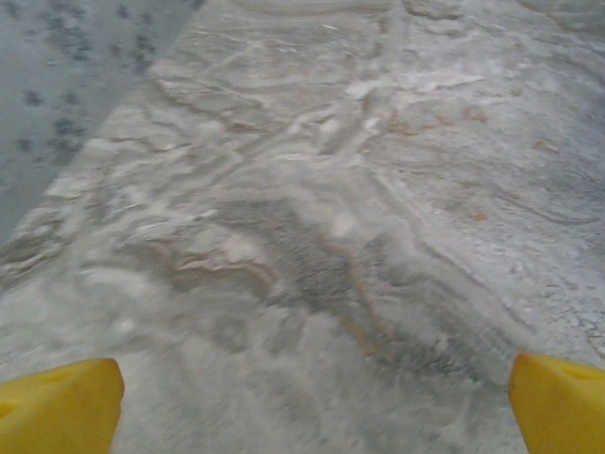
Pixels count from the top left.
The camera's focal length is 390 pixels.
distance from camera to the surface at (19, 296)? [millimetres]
197
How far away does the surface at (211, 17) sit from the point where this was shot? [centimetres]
33.1
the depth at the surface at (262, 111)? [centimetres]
25.5
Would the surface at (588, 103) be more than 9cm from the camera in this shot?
yes
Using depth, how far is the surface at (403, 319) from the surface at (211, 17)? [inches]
11.7
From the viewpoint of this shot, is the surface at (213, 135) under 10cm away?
no
